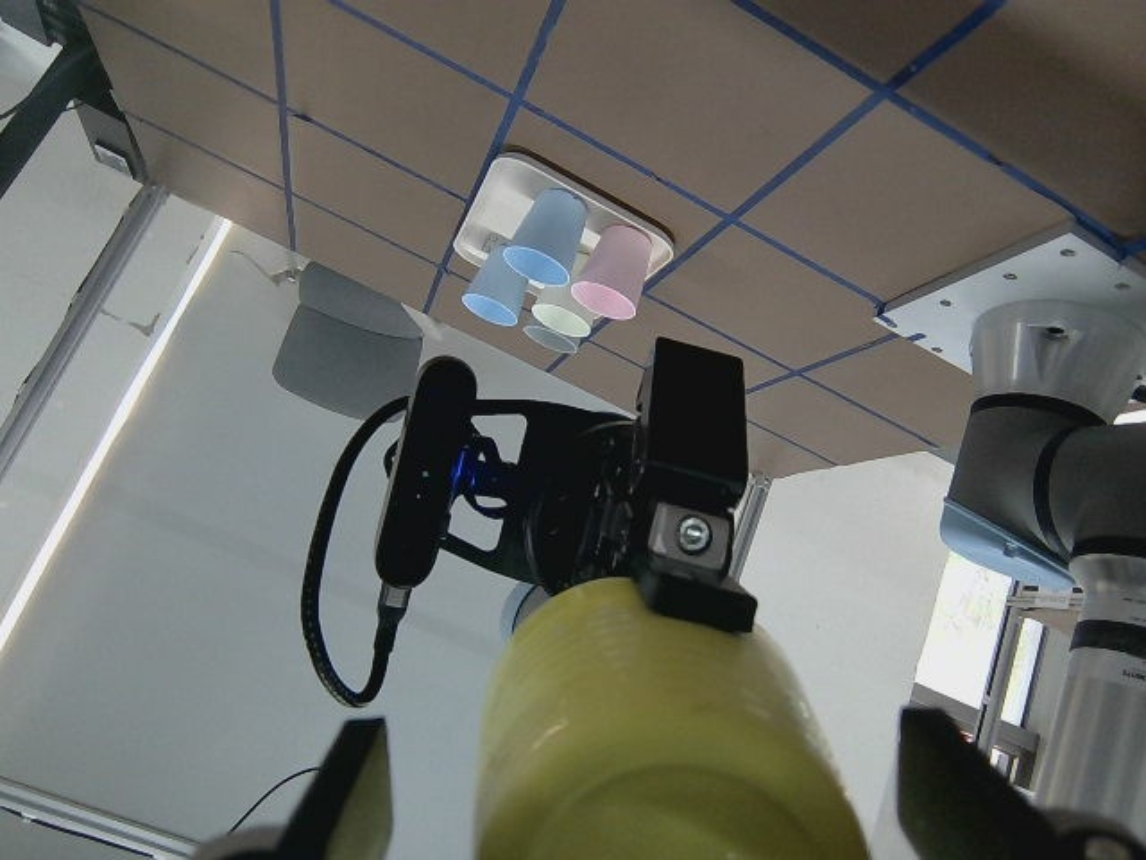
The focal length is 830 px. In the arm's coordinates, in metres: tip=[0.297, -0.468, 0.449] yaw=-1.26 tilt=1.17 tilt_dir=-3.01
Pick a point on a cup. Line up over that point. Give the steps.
Cup: pixel (661, 735)
Going straight down, the gripper lands at: (638, 732)
Offset right in the image ≈ 0.003 m
Offset up in the image ≈ 0.001 m
Image right, in the arm's axes = (cos(yaw), sin(yaw)) = (cos(-1.26), sin(-1.26)) = (0.306, -0.952)
Image up, in the arm's axes = (-sin(yaw), cos(yaw)) = (0.952, 0.306)
Move = offset right × image right + offset up × image up = 0.003 × (0.306, -0.952) + 0.001 × (0.952, 0.306) = (0.002, -0.003) m
Goal = tip + move = (0.297, -0.468) + (0.002, -0.003) = (0.299, -0.471) m
Distance to move = √(0.002² + (-0.003)²) = 0.004 m
Lined up already (within 0.02 m)? 0.004 < 0.02, so yes
